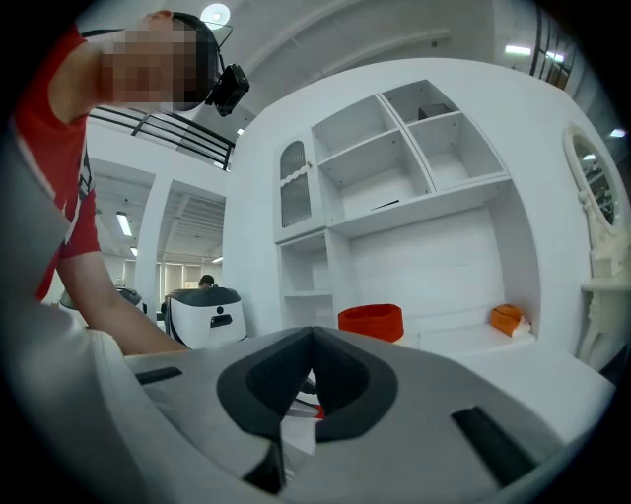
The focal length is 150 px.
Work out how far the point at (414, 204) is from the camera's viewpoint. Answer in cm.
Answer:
40.5 cm.
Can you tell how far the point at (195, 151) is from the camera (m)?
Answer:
1.662 m.
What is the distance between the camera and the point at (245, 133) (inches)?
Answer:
74.0 in.
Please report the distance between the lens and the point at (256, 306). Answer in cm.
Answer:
112.3 cm.
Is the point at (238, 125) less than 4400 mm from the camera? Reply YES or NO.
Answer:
YES.
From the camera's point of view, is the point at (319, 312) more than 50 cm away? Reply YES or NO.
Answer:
YES.
